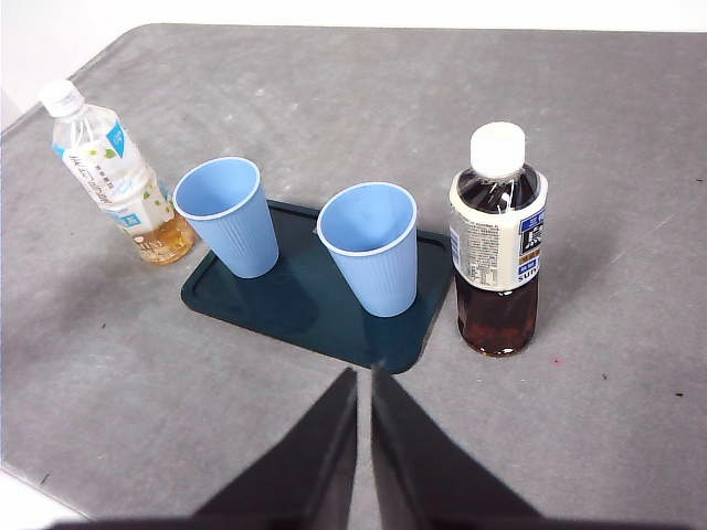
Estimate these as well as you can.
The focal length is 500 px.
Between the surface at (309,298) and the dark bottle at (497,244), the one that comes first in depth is the dark bottle at (497,244).
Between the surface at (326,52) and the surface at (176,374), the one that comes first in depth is the surface at (176,374).
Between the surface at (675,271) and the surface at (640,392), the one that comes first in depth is the surface at (640,392).
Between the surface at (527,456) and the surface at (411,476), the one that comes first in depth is the surface at (411,476).
